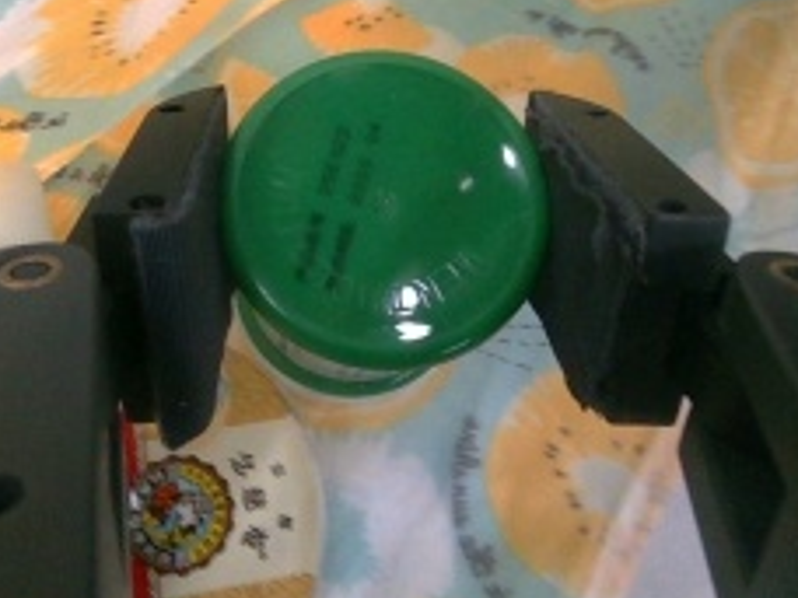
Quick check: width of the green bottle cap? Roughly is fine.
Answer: 42 millimetres
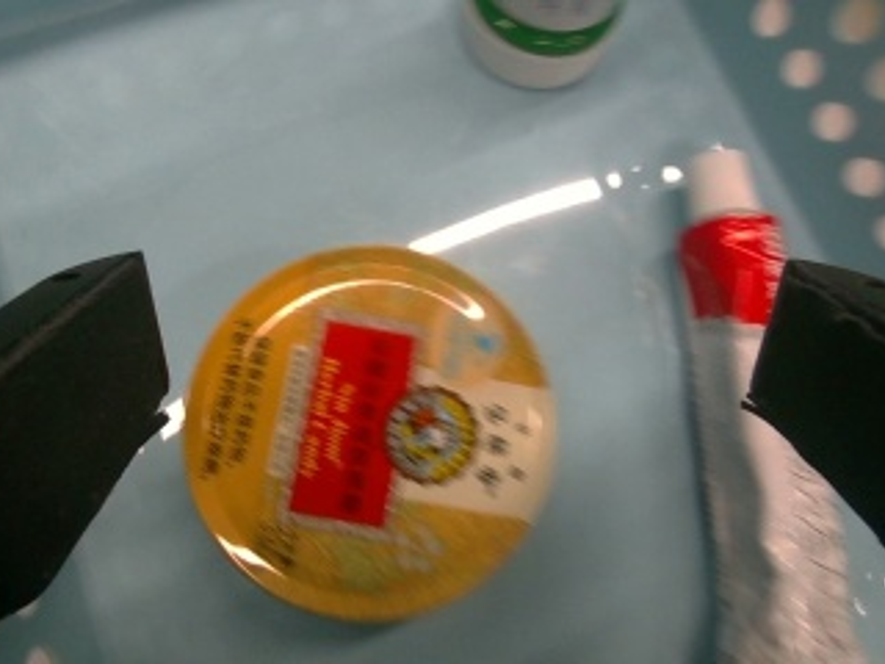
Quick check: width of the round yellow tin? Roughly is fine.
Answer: 66 millimetres
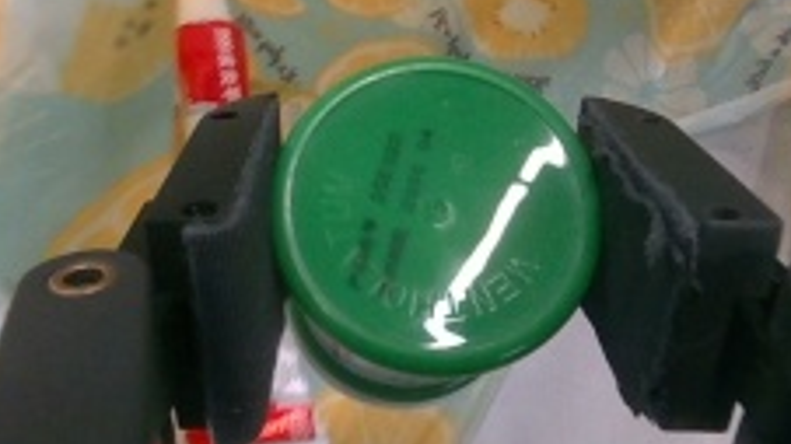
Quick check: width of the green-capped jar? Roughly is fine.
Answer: 44 millimetres
